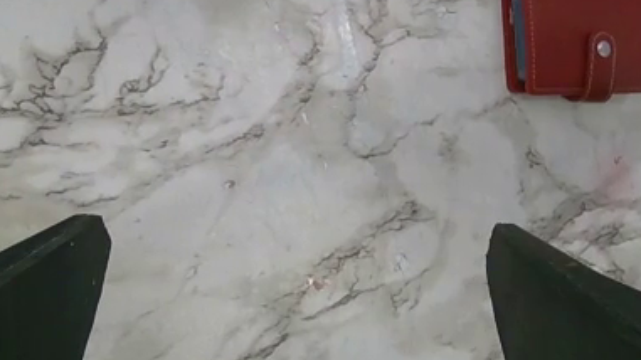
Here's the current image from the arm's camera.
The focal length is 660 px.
Query: How far ahead along the tool axis is the small red folding card holder located at column 579, row 27 from the TCP? (Unit: cm) Just the number.
Result: 21.9
Query: How far should the hand move laterally to line up with the small red folding card holder located at column 579, row 27? (Unit: cm)
Result: 15.8 to the right
